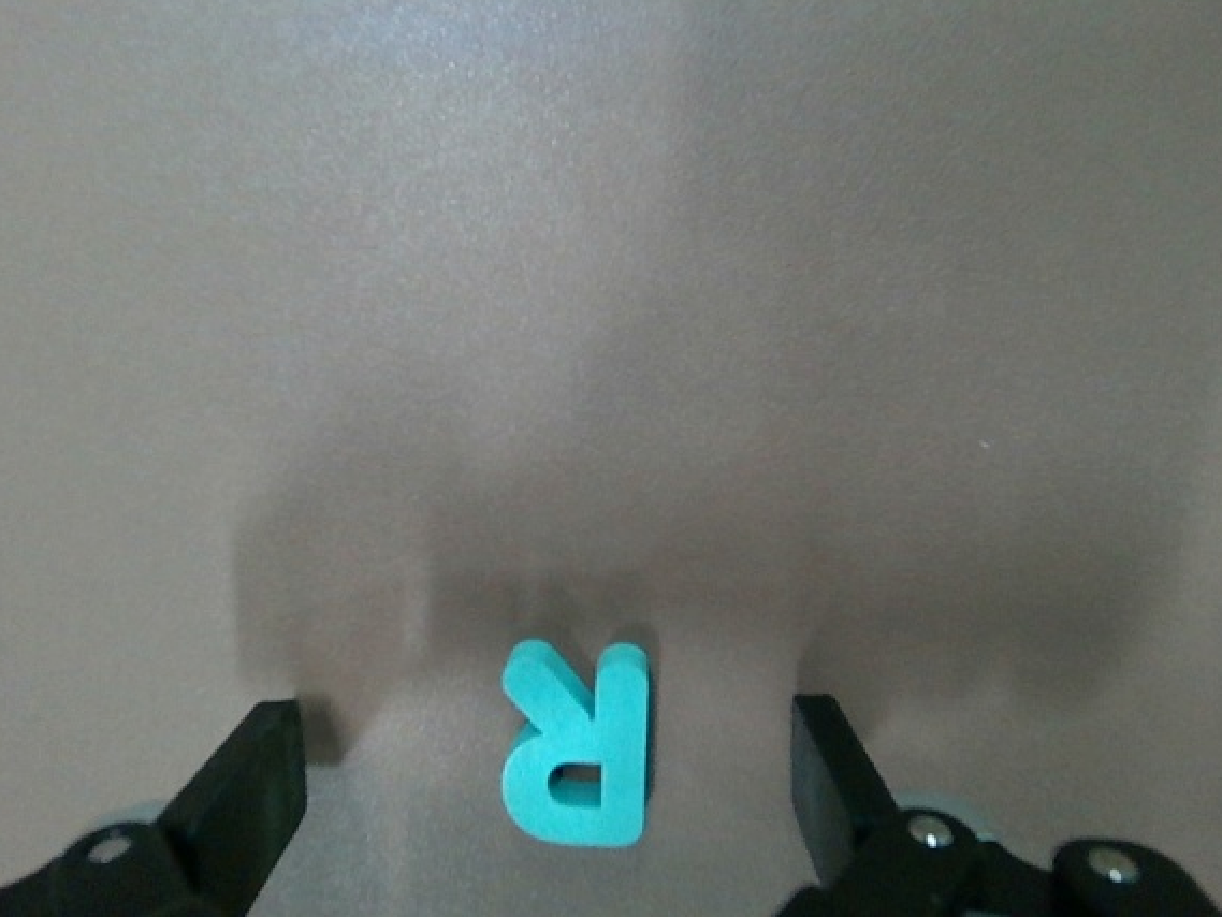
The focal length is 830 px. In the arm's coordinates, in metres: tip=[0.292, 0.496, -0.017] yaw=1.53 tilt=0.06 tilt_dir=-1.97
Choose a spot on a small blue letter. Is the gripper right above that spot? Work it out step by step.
Small blue letter: at (578, 729)
Where the gripper would land: (549, 707)
Offset right in the picture ≈ 0.007 m
Offset up in the picture ≈ 0.005 m (as if seen from straight overhead; perspective puts the point's pixel below the landing spot)
Picture right, in the arm's axes = (cos(yaw), sin(yaw)) = (cos(1.53), sin(1.53)) = (0.041, 0.999)
Picture up, in the arm's axes = (-sin(yaw), cos(yaw)) = (-0.999, 0.041)
Move = offset right * picture right + offset up * picture up = 0.007 * (0.041, 0.999) + 0.005 * (-0.999, 0.041) = (-0.005, 0.007) m
Target = tip + move = (0.292, 0.496) + (-0.005, 0.007) = (0.287, 0.503) m
Distance to move = sqrt((-0.005)^2 + 0.007^2) = 0.009 m
Lined up (within 0.02 m)? 0.009 < 0.02, so yes
